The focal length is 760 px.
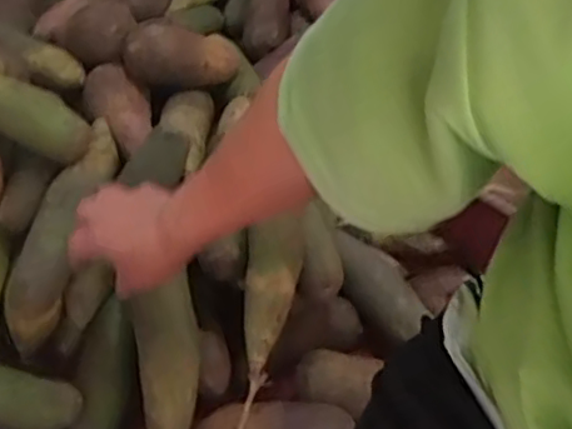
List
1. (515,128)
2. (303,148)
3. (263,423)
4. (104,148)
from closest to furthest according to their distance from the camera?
(515,128) < (303,148) < (263,423) < (104,148)

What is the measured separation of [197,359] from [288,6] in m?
0.61

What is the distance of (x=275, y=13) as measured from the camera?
3.649 ft

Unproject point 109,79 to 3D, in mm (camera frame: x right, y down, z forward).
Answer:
(-200, -153, 837)

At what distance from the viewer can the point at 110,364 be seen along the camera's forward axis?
0.72 metres

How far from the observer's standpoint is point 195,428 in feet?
2.30

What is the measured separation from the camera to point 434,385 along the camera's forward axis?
1.239 feet

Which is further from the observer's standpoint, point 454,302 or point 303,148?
point 454,302

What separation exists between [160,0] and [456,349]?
88.6cm

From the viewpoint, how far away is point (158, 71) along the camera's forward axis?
838 mm

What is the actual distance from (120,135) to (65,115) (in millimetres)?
73

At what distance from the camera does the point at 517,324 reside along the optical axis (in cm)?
31.8

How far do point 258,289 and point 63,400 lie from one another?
0.19m

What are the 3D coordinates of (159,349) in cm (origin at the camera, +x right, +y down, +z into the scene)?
(-12.0, 12.7, 71.9)

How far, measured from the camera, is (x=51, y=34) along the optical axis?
956mm

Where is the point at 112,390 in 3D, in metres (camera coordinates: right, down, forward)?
(-0.162, 0.164, 0.709)

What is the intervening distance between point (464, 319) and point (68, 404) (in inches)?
15.17

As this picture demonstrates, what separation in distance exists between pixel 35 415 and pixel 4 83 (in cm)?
30.7

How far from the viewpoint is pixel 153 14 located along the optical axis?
3.669 feet

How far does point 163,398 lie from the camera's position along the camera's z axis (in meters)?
0.71

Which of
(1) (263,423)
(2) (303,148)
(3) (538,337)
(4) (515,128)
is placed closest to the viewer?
(4) (515,128)

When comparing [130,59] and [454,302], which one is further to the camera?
[130,59]
